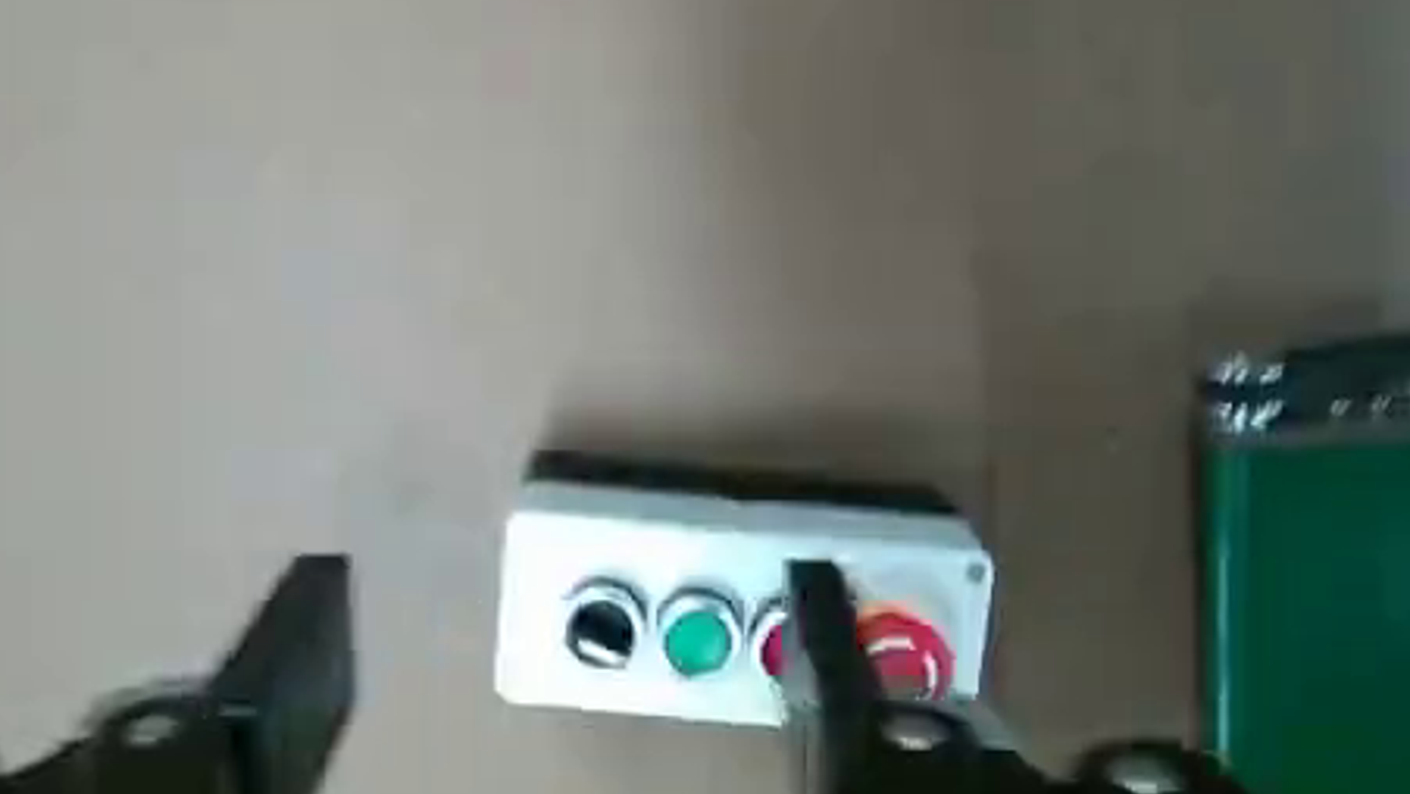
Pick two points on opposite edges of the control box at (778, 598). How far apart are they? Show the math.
Real size ≈ 17.0 cm
Edges: (502, 573), (988, 617)
Apparent size = √((988 − 502)² + (617 − 573)²) = 488 px
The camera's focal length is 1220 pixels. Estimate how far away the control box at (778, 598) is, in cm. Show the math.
Depth = focal length × real size / apparent size = 1220 × 17.0 / 488 = 42.5 cm
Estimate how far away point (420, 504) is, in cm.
48.8
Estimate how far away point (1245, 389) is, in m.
0.42
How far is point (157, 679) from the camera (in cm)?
49.9
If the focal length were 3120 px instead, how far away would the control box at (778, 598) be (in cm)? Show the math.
Depth = focal length × real size / apparent size = 3120 × 17.0 / 488 = 108.7 cm
